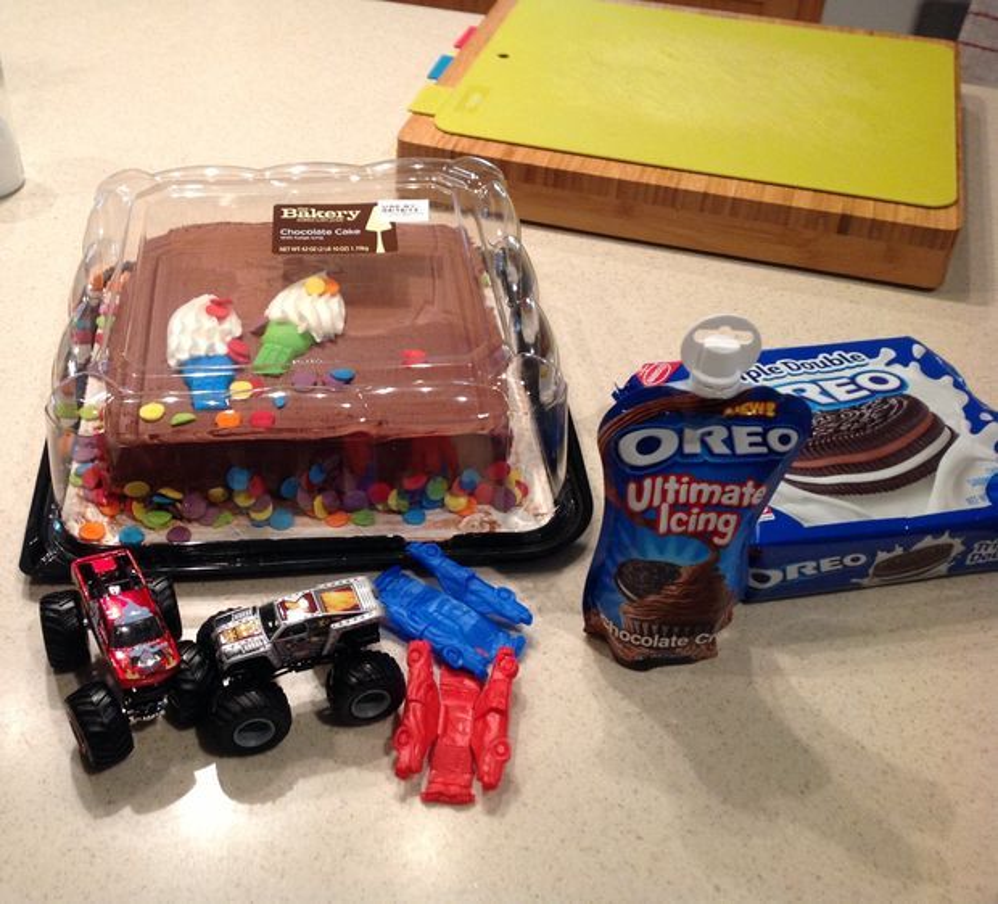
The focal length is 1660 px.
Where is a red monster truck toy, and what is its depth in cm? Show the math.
Pixel: (123, 652)
Edges: (107, 552), (131, 751)
Apparent size = sqrt((131 - 107)^2 + (751 - 552)^2) = 200 px
True size ≈ 8.3 cm
Depth = focal length * true size / apparent size = 1660 * 8.3 / 200 = 68.9 cm
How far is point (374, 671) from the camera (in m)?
0.695
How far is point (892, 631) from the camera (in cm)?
77.0
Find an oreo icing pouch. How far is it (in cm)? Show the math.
Pixel: (686, 496)
Edges: (635, 666), (738, 319)
Apparent size = sqrt((738 - 635)^2 + (666 - 319)^2) = 362 px
True size ≈ 14.8 cm
Depth = focal length * true size / apparent size = 1660 * 14.8 / 362 = 67.9 cm
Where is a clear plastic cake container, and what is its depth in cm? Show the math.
Pixel: (306, 375)
Edges: (55, 385), (557, 361)
Apparent size = sqrt((557 - 55)^2 + (385 - 361)^2) = 503 px
True size ≈ 24.1 cm
Depth = focal length * true size / apparent size = 1660 * 24.1 / 503 = 79.5 cm
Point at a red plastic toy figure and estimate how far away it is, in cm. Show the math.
Pixel: (454, 726)
Edges: (445, 801), (461, 671)
Apparent size = sqrt((461 - 445)^2 + (801 - 671)^2) = 131 px
True size ≈ 5.6 cm
Depth = focal length * true size / apparent size = 1660 * 5.6 / 131 = 71.0 cm
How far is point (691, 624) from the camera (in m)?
0.724
